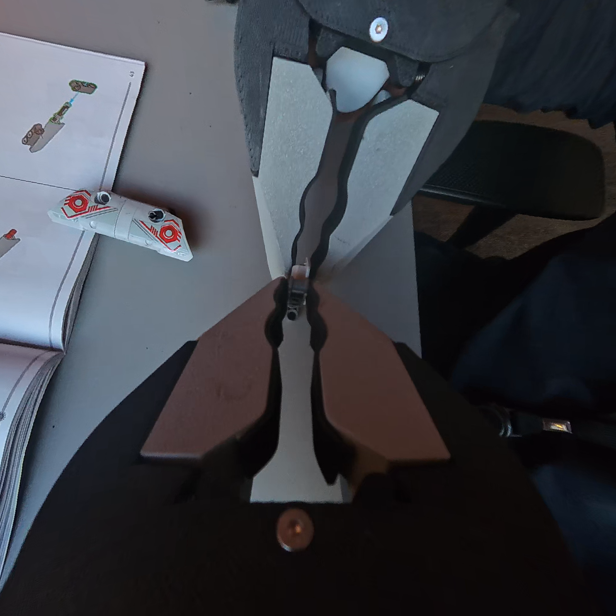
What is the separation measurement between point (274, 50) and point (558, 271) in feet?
0.82

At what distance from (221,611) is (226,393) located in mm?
42

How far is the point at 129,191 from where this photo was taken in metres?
0.20

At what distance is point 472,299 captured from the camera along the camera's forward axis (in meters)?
0.32

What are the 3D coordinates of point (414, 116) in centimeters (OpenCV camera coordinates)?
(4.0, -7.2, 12.0)

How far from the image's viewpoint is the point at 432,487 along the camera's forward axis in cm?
6.0

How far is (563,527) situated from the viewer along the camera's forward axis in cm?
20.5

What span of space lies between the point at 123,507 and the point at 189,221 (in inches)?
6.88

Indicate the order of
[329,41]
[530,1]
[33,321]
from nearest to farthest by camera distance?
[329,41], [33,321], [530,1]

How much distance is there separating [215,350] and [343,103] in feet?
0.41

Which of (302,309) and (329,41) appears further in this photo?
(302,309)

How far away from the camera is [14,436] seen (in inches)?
5.82

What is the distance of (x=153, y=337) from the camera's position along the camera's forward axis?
182mm

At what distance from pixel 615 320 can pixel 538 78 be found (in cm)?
18.2

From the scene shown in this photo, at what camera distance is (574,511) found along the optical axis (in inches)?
7.82

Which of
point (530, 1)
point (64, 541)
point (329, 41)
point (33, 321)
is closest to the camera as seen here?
point (64, 541)

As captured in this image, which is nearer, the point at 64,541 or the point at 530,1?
the point at 64,541

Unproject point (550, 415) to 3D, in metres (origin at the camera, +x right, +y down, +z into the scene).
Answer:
(0.166, 0.074, 0.220)

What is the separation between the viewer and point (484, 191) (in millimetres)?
320

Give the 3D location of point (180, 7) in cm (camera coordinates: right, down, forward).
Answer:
(-9.2, -21.4, 22.2)

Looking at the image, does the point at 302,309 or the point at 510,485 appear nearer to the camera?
the point at 510,485

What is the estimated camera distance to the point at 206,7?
225 mm

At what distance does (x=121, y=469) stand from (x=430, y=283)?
365mm
